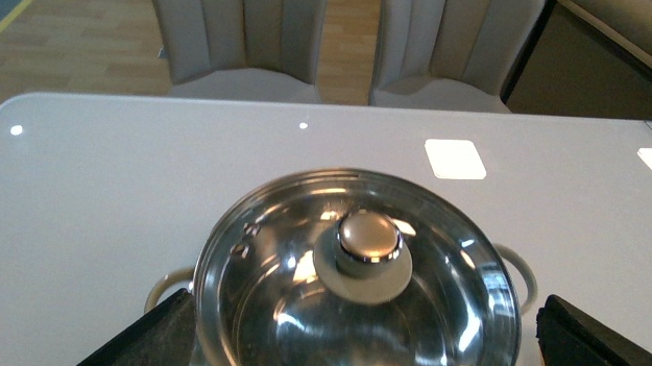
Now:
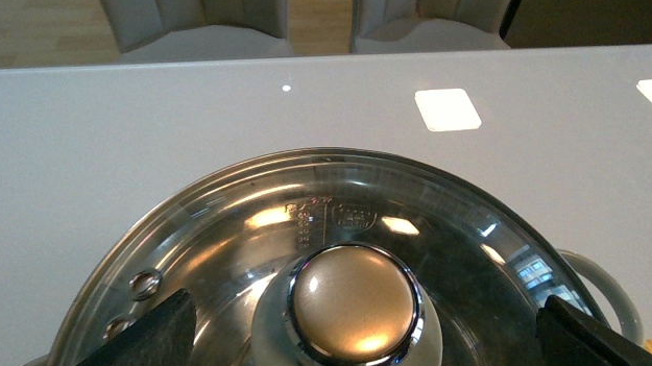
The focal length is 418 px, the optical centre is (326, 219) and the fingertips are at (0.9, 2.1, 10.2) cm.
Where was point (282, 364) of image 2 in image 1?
[328, 267]
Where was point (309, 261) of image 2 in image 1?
[345, 217]
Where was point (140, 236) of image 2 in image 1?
[242, 206]
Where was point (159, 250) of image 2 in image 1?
[254, 215]
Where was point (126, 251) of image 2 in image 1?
[235, 213]
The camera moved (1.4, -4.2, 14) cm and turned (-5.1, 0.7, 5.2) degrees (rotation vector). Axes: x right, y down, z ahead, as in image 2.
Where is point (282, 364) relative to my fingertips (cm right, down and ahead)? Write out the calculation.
Same point in image 1: (328, 267)
Lens distortion: small
With the camera's turn undone = (328, 267) rotated by (5.1, -0.7, -5.2) degrees = (326, 229)
Shift in y = 229 − 364 = -135 px
Pixels from centre = 229 − 219 = 10 px
Depth = (focal length × move down − pixels from centre × move ahead) / shift = (418 × (-4.2) − 10 × 14) / (-135) = (-1755.6 − 140) / (-135) = -1895.6 / (-135) = 14.0 cm
Right of the camera = (x − centre x) × depth / focal length = (282 − 326) × 14.0 / 418 = -1.5 cm
Down from the camera = (y − centre y) × depth / focal length = (364 − 219) × 14.0 / 418 = 4.9 cm
From the fingertips = (right, down, depth) − fingertips = (-1.5, 4.9, 14.0) − (0.9, 2.1, 10.2) = (-2.4, 2.8, 3.8) cm
Is that point where the fingertips would close? no
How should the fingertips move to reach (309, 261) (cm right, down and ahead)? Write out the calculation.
Same point in image 1: (345, 217)
Lens distortion: small
With the camera's turn undone = (345, 217) rotated by (5.1, -0.7, -5.2) degrees = (338, 178)
Shift in y = 178 − 261 = -83 px
Pixels from centre = 178 − 219 = -41 px
Depth = (focal length × move down − pixels from centre × move ahead) / shift = (418 × (-4.2) − (-41) × 14) / (-83) = (-1755.6 − (-574)) / (-83) = -1181.6 / (-83) = 14.2 cm
Right of the camera = (x − centre x) × depth / focal length = (309 − 326) × 14.2 / 418 = -0.6 cm
Down from the camera = (y − centre y) × depth / focal length = (261 − 219) × 14.2 / 418 = 1.4 cm
From the fingertips = (right, down, depth) − fingertips = (-0.6, 1.4, 14.2) − (0.9, 2.1, 10.2) = (-1.5, -0.7, 4.0) cm
Is that point where the fingertips would close? no
